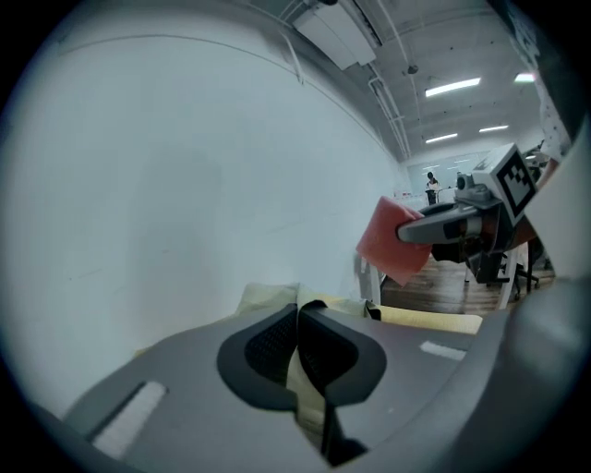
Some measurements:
| the point at [280, 110] z-depth | 60 cm |
| larger camera distance the point at [191, 141] or the point at [388, 186] | The point at [388, 186] |
| camera-to-point at [391, 163] distance | 272 cm |
